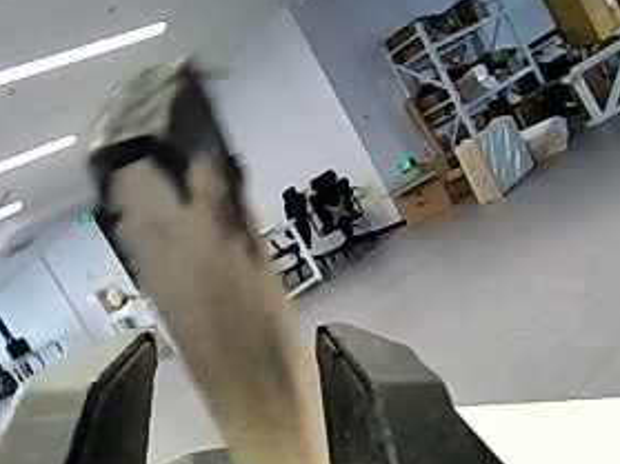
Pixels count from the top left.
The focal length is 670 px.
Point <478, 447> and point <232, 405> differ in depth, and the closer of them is point <478, 447>.
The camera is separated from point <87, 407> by seven centimetres.
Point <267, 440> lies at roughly eleven centimetres from the camera.
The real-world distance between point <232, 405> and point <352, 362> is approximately three centimetres.
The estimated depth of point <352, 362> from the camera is eight centimetres.
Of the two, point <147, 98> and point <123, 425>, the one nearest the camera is point <123, 425>.
